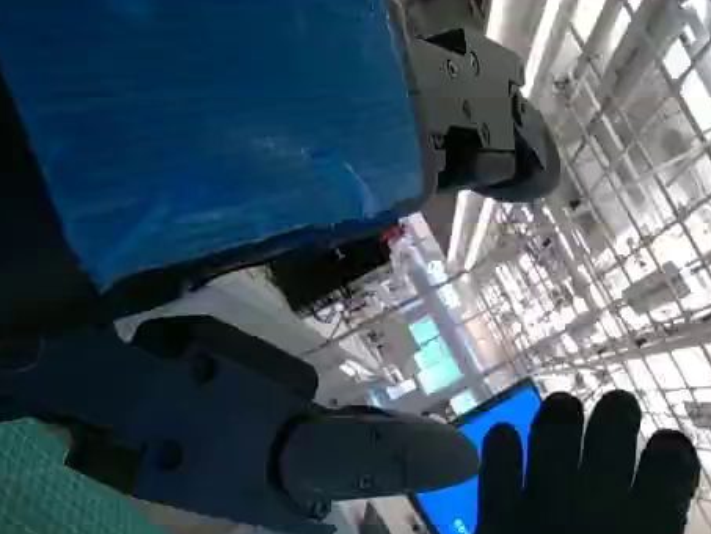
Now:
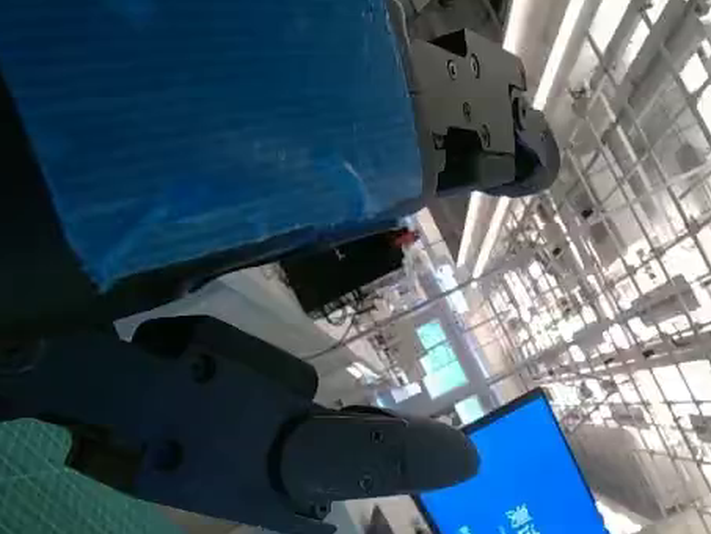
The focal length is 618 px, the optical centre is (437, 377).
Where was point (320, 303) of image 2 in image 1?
[308, 301]
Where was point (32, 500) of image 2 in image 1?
[3, 502]
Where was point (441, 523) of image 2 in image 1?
[435, 517]
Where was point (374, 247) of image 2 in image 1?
[360, 242]
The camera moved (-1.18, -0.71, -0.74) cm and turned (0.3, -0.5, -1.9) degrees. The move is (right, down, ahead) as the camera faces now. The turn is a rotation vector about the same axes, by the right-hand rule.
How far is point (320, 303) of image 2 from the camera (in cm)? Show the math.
Match in image 1: (308, 301)
Lens distortion: small
With the camera's turn undone = (308, 301) rotated by (-0.3, 0.5, 1.9) degrees = (316, 300)
Parallax in x = 316 − 320 = -4 px, too small to triangulate
Estimated depth ≈ 189.0 cm
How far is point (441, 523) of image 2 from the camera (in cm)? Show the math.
Match in image 1: (435, 517)
Lens distortion: small
With the camera's turn undone = (435, 517) rotated by (-0.3, 0.5, 1.9) degrees = (436, 520)
Parallax in x = 436 − 441 = -5 px, too small to triangulate
Estimated depth ≈ 128.3 cm
